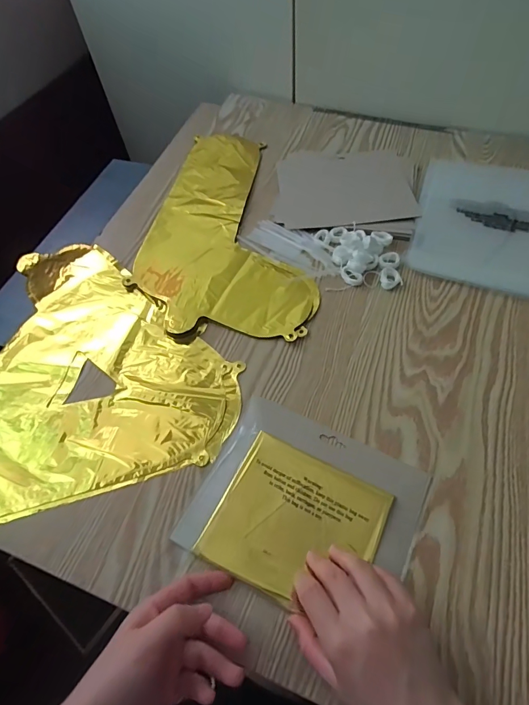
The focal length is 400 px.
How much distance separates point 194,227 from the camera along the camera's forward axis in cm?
58.5

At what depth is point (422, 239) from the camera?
54.7 cm

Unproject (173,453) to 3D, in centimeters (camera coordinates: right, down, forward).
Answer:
(-9.3, 10.3, 40.8)

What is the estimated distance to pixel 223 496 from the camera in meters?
0.38

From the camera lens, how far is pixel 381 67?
2.207 ft

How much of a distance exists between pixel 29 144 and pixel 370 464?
3.957 ft

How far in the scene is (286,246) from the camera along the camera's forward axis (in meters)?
0.56

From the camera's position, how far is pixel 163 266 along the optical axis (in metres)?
0.55

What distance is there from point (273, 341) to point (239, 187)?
304 mm

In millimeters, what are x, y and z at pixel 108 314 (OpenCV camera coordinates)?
(-199, -49, 509)

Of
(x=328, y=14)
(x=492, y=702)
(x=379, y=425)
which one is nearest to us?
(x=492, y=702)

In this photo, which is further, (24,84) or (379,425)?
(24,84)

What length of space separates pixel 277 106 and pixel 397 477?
70.5cm

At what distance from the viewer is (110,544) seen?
0.37 meters

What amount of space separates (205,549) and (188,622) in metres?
0.08

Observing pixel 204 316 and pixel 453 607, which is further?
pixel 204 316

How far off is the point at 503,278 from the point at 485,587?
361 millimetres

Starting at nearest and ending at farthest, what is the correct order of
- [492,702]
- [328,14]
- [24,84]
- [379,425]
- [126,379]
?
[492,702] < [379,425] < [126,379] < [328,14] < [24,84]

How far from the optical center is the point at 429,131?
0.69 metres

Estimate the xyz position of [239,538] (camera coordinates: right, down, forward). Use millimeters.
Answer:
(-23, 167, 358)

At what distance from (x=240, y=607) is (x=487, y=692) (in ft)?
0.64

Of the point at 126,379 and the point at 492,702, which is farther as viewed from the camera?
the point at 126,379

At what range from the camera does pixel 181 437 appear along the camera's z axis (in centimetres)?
41.5
